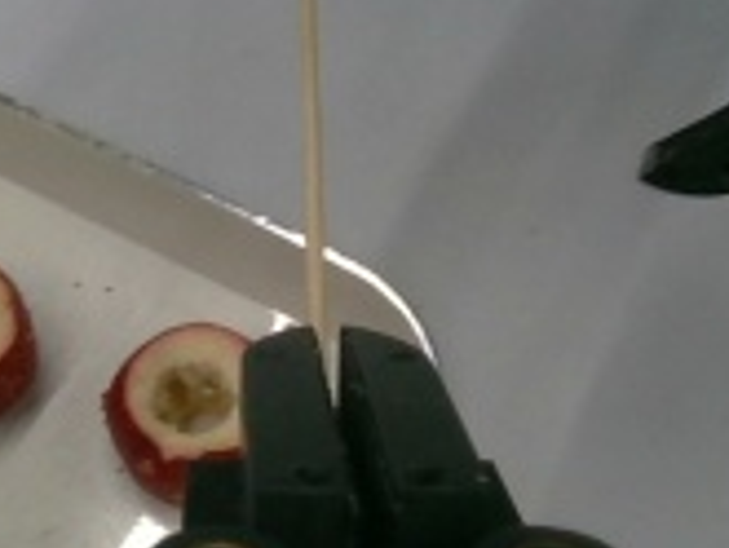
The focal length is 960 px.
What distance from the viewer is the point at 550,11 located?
239 mm

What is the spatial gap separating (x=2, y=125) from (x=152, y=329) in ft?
0.173

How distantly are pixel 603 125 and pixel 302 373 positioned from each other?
145mm

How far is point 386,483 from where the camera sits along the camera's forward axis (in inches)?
3.03

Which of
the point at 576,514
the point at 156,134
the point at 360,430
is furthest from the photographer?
the point at 156,134

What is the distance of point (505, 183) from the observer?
212 millimetres

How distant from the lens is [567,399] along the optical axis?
0.616 ft

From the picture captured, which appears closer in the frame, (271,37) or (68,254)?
(68,254)

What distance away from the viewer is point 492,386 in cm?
18.8

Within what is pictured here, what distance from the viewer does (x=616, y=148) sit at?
0.720ft

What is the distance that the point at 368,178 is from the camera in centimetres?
20.9

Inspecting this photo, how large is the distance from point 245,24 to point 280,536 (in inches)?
6.83

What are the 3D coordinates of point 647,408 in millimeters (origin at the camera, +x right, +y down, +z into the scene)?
(53, 26, 189)

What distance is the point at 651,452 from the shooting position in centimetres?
18.4

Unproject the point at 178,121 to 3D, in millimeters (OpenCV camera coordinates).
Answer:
(-41, -34, 212)

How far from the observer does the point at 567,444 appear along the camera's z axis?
7.22 inches

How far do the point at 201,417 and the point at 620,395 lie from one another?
82 mm

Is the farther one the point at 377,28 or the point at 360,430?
the point at 377,28

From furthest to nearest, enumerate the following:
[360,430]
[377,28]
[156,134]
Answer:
[377,28], [156,134], [360,430]

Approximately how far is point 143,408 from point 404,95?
0.103 m

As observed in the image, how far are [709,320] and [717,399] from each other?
0.017 m

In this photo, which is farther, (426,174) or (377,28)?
(377,28)

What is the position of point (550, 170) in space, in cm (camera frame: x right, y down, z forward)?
(3.9, -2.2, 21.5)
